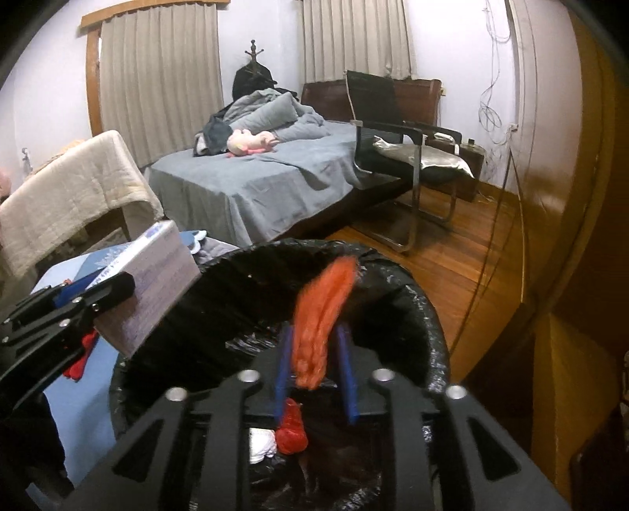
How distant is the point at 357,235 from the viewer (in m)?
1.340

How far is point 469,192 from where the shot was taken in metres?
1.768

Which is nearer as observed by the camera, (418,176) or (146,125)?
(418,176)

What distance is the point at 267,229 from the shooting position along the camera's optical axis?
973 mm

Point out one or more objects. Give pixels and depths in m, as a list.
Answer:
- black-lined trash bin (428, 334): 0.193 m

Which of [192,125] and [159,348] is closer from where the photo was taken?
[159,348]

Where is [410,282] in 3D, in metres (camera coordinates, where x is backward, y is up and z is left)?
(-0.244, -0.015, -0.102)

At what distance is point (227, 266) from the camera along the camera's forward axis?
1.062 feet

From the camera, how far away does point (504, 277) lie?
12.73 inches

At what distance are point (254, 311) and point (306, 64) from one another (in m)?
3.293

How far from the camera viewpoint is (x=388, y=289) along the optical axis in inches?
9.60

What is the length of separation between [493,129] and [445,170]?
140.7 cm

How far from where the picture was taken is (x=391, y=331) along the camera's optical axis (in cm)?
23.7

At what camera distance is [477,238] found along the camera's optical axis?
4.268ft

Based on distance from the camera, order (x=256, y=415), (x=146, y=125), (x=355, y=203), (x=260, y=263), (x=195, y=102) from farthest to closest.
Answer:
1. (x=195, y=102)
2. (x=146, y=125)
3. (x=355, y=203)
4. (x=260, y=263)
5. (x=256, y=415)

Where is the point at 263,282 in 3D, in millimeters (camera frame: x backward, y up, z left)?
(-348, -21, 74)

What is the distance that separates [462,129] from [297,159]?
1.821 meters

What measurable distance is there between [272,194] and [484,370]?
920 mm
